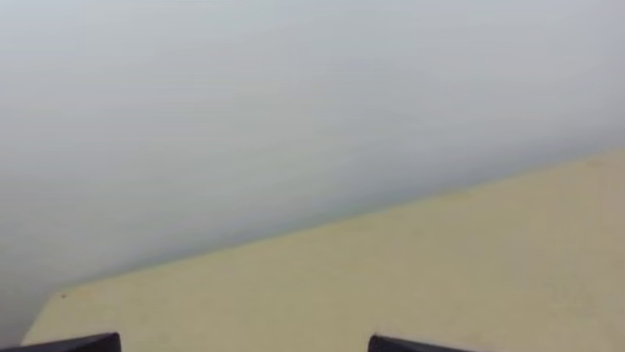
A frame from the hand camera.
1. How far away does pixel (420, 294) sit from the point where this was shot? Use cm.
It's roughly 33cm from the lens.
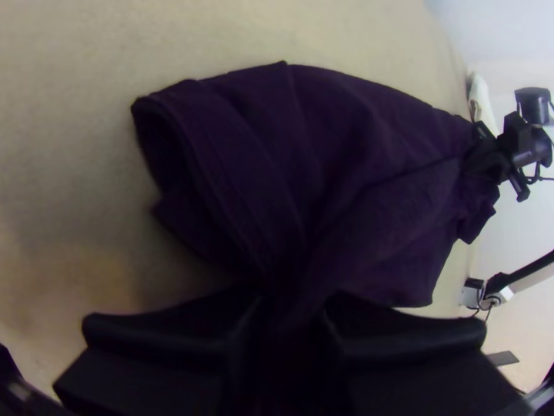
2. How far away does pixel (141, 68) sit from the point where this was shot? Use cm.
It's roughly 8cm from the lens.
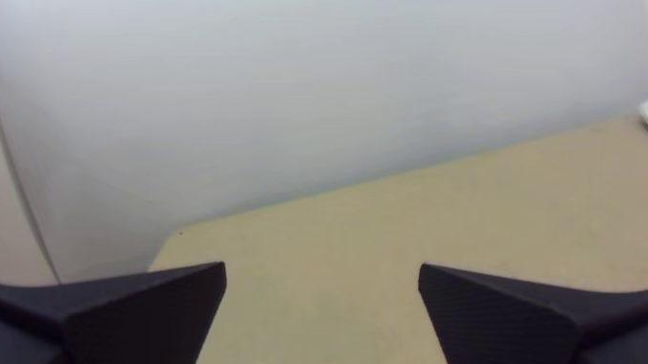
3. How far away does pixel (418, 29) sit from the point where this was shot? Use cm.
It's roughly 54cm from the lens.
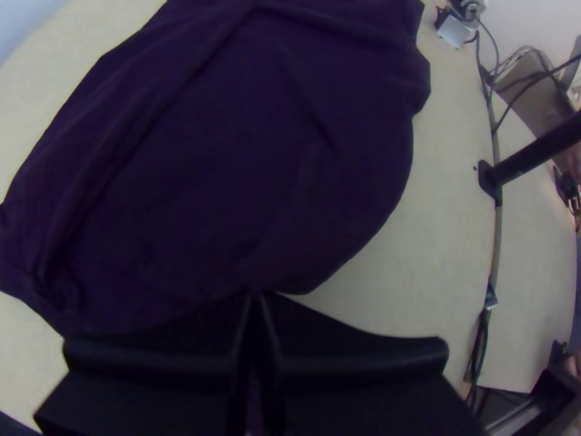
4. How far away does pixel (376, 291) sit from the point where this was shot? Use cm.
It's roughly 23cm from the lens.
